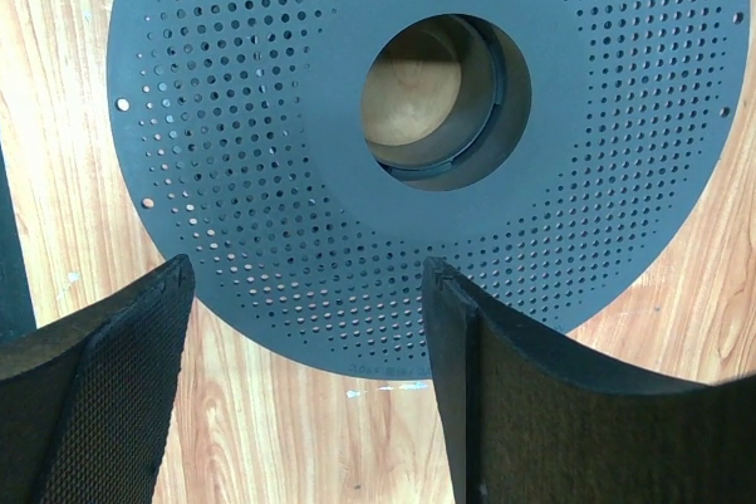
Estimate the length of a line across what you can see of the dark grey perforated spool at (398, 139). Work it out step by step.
Physical span ≈ 19.7 cm
Edges: (116, 139), (725, 139)
Span in the image = 725 − 116 = 609 px
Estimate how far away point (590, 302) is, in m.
0.194
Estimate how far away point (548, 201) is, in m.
0.181
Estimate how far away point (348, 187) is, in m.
0.169
